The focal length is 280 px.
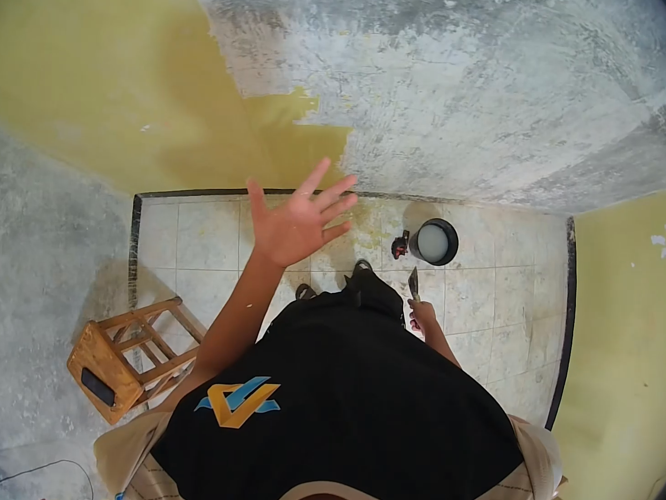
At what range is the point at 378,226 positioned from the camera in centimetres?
153.5

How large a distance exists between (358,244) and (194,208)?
38.06 inches

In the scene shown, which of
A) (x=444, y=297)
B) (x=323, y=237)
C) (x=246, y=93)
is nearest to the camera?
(x=323, y=237)

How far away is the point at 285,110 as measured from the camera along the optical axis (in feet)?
2.213

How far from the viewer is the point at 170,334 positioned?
1374 mm

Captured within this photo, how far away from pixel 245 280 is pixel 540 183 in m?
1.377

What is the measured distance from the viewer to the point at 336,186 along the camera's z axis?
1.290 feet

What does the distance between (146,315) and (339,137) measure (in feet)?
3.796

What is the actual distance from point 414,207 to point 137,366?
1.944 m

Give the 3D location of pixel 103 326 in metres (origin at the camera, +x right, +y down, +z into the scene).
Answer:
(-0.821, 0.289, 0.726)

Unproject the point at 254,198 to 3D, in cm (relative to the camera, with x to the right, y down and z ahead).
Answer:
(-10.7, -7.1, 36.8)

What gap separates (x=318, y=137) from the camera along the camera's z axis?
846mm

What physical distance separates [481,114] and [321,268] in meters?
1.085

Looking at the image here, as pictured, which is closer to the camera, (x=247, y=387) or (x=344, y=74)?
(x=247, y=387)

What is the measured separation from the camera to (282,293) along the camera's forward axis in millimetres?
1454

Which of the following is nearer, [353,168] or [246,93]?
[246,93]

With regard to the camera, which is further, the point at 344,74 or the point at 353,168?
the point at 353,168

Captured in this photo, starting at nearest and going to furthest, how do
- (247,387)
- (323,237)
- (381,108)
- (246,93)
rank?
(247,387), (323,237), (246,93), (381,108)

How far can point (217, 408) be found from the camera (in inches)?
8.13

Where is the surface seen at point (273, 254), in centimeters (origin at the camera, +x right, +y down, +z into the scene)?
(-9.2, 0.6, 42.5)

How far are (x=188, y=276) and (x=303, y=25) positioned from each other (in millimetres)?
1446

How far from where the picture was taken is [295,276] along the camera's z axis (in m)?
1.477

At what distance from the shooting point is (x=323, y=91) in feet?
1.954
